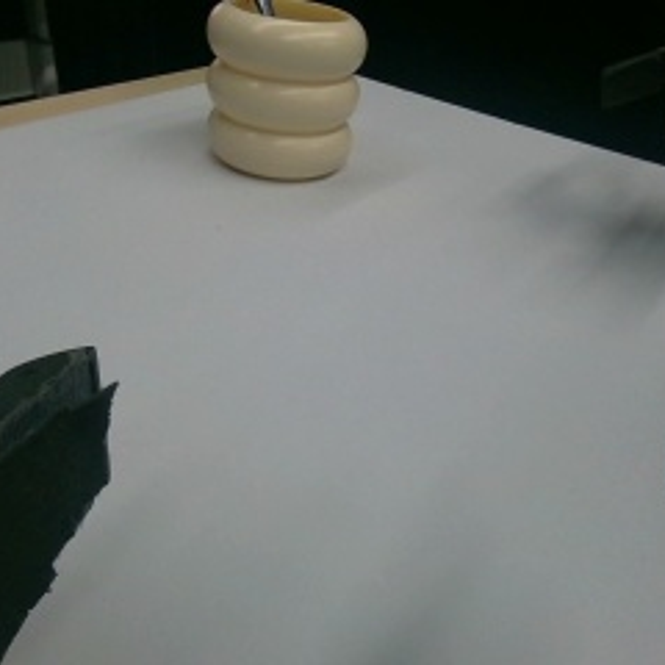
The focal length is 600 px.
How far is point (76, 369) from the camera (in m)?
0.076
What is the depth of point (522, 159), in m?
0.504
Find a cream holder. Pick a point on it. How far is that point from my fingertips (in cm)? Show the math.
Where the fingertips would meet: at (389, 367), depth ≈ 11.2 cm
Cream holder: at (284, 90), depth ≈ 36.6 cm
Forward = object depth - fingertip depth = 36.6 - 11.2 = 25.4 cm
Right of the fingertips ≈ -4.0 cm
Down from the fingertips ≈ -15.4 cm
Total distance = sqrt(forward^2 + right^2 + down^2) = sqrt(25.4^2 + (-4.0)^2 + (-15.4)^2) = 30.0 cm
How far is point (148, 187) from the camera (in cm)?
37.6
